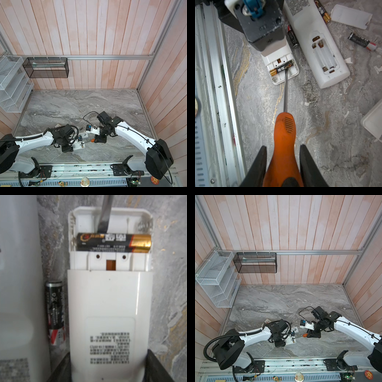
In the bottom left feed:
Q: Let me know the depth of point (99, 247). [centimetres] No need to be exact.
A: About 7 centimetres.
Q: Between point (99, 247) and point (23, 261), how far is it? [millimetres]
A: 43 millimetres or so.
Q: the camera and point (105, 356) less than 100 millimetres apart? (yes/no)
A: yes
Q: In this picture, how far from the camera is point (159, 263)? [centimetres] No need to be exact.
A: It's about 8 centimetres away.
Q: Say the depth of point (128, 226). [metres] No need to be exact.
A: Looks like 0.08 metres.
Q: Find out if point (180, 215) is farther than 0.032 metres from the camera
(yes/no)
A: yes
